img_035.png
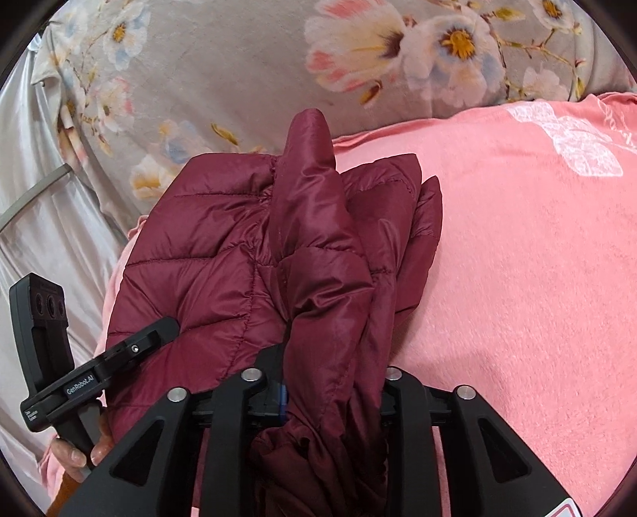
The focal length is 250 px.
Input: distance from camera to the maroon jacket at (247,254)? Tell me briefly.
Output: Close to 150 millimeters.
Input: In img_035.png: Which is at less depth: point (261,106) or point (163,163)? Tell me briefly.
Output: point (261,106)
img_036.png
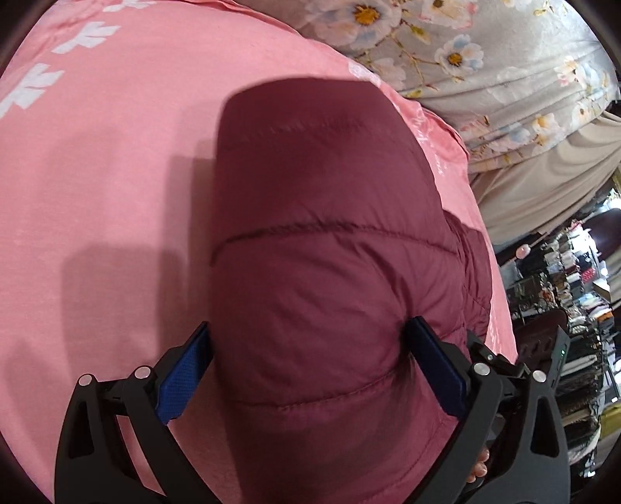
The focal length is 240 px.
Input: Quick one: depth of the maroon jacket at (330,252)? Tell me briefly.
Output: Close to 88 millimeters.
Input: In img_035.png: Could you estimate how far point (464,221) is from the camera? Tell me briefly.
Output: Approximately 190 millimeters.
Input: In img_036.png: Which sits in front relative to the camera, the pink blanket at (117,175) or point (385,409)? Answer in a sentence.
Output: Point (385,409) sits closer.
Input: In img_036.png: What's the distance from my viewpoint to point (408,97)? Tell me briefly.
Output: Estimated at 585 millimeters.
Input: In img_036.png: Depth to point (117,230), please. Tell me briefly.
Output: About 118 millimeters from the camera.
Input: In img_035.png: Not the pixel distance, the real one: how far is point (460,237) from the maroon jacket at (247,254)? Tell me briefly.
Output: 165 millimeters or so.
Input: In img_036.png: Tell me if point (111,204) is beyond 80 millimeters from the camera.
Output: Yes
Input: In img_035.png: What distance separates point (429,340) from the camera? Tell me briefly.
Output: Looks like 137 millimeters.
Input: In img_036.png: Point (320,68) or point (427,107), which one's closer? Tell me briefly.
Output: Going with point (320,68).
